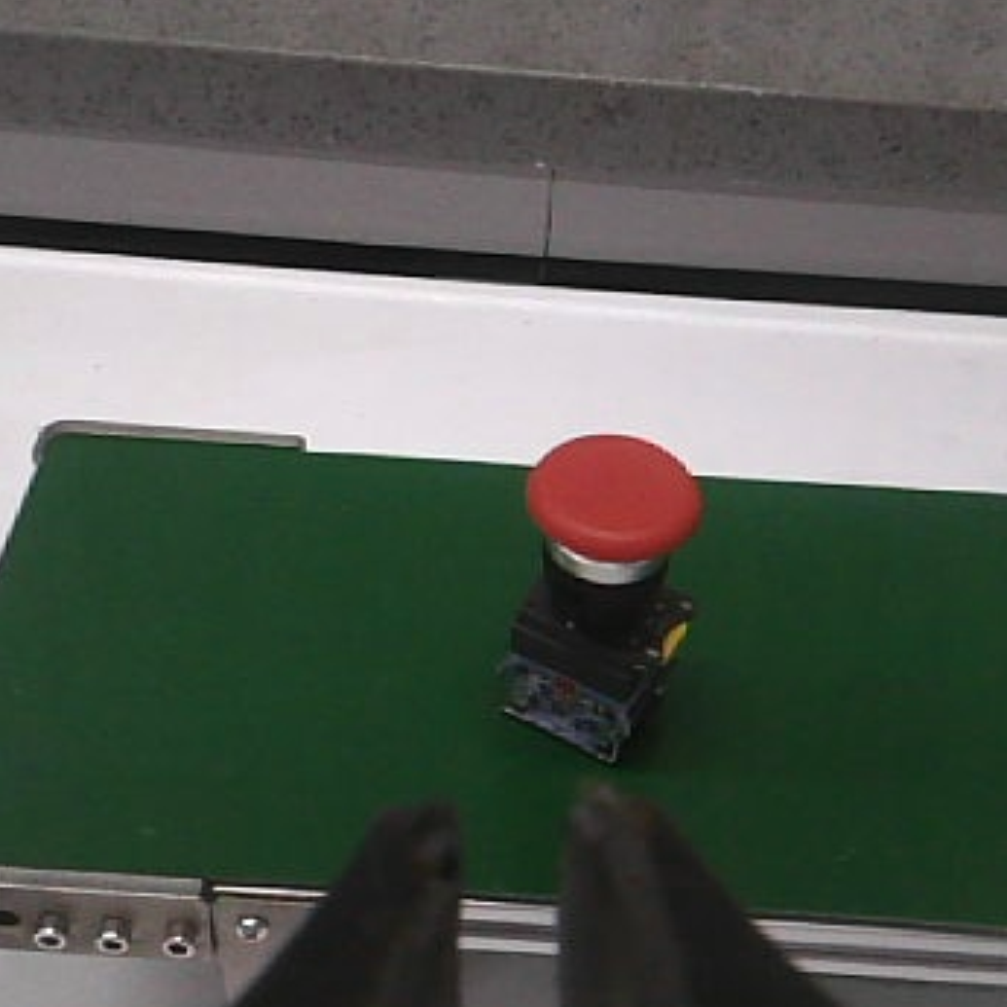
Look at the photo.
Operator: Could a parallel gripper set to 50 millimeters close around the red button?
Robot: Yes.
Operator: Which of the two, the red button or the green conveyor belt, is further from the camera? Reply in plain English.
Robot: The green conveyor belt is deeper.
